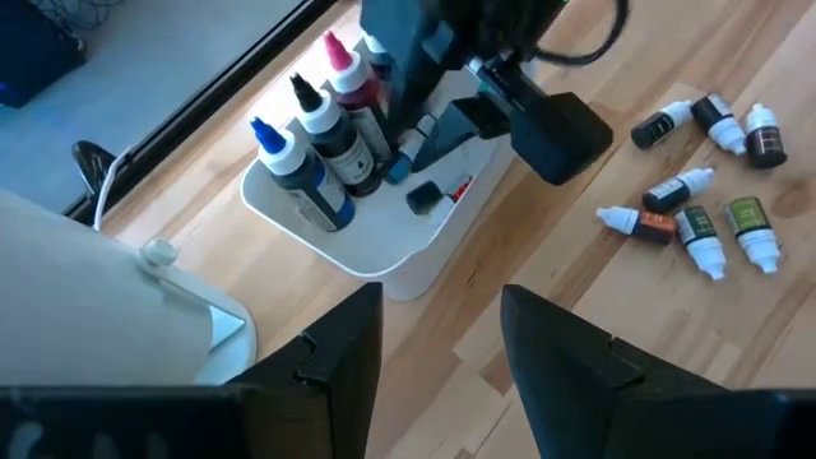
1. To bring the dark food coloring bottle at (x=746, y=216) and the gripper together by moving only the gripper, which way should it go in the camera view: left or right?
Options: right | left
right
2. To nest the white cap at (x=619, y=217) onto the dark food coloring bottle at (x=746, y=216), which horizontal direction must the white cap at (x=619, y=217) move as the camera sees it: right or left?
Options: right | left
right
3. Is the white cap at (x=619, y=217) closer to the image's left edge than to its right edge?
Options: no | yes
no
